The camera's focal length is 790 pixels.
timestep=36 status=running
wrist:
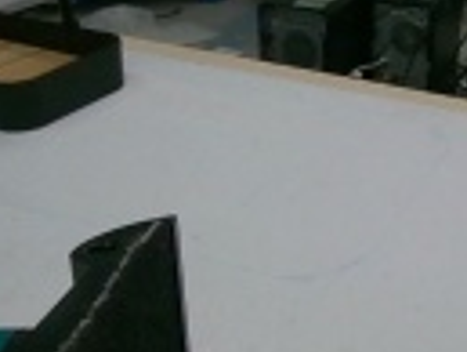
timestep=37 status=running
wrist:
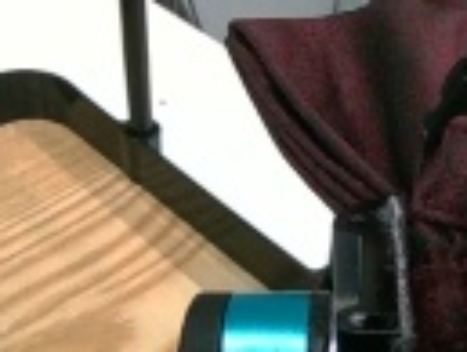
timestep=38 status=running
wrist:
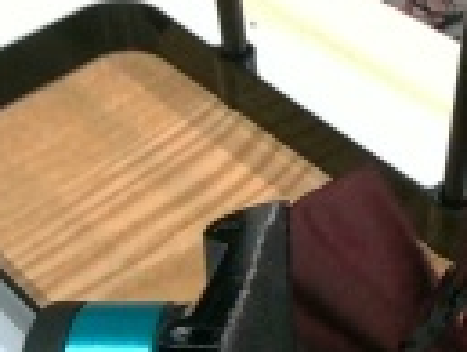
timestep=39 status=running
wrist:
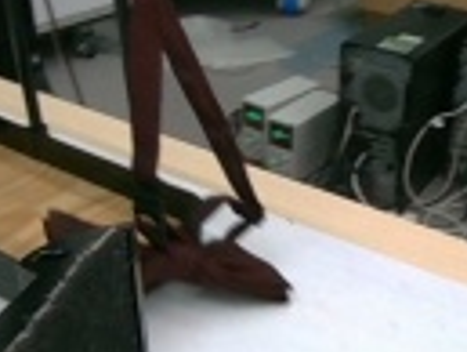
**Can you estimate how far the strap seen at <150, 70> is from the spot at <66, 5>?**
The Euclidean distance from the spot at <66, 5> to the strap seen at <150, 70> measures 236.8 cm.

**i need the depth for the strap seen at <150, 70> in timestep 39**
The strap seen at <150, 70> in timestep 39 lies at roughly 35.0 cm from the camera.

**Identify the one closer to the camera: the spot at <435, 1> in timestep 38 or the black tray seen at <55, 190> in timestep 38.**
From the camera's viewpoint, the closer of the spot at <435, 1> in timestep 38 and the black tray seen at <55, 190> in timestep 38 is the black tray seen at <55, 190> in timestep 38.

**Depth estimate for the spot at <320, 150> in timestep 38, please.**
Along the camera's viewing axis, the spot at <320, 150> in timestep 38 is 24.4 cm out.

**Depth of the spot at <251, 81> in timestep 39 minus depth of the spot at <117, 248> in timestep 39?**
The depth gap between the spot at <117, 248> in timestep 39 and the farther spot at <251, 81> in timestep 39 is 231.8 cm.

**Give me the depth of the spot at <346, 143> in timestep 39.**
The z-distance from the camera to the spot at <346, 143> in timestep 39 is 171.6 cm.

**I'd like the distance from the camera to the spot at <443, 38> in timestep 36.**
The spot at <443, 38> in timestep 36 is at a depth of 190.2 cm.

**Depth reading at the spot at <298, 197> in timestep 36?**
The distance from the camera to the spot at <298, 197> in timestep 36 is 39.1 cm.

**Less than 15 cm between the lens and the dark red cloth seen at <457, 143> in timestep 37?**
yes

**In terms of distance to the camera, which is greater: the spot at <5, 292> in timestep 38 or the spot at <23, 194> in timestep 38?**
Checking the spot at <5, 292> in timestep 38 against the spot at <23, 194> in timestep 38, the farther from the camera turns out to be the spot at <23, 194> in timestep 38.

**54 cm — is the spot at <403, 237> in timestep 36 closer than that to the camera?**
yes

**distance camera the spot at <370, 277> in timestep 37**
From the lens, the spot at <370, 277> in timestep 37 is about 8.6 cm away.

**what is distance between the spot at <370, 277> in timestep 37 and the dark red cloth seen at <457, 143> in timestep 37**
A string stretched from the spot at <370, 277> in timestep 37 to the dark red cloth seen at <457, 143> in timestep 37 would measure 3.8 cm.

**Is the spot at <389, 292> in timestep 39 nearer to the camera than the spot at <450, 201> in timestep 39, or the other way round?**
Measured from the camera, the closer of the spot at <450, 201> in timestep 39 and the spot at <389, 292> in timestep 39 is the spot at <389, 292> in timestep 39.

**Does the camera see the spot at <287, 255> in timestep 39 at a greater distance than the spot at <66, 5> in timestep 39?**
no

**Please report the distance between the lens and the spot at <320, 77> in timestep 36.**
The spot at <320, 77> in timestep 36 has a depth from the camera of 53.4 cm.

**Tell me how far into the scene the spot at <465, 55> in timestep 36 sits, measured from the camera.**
The distance between the lens and the spot at <465, 55> in timestep 36 is 242.7 cm.

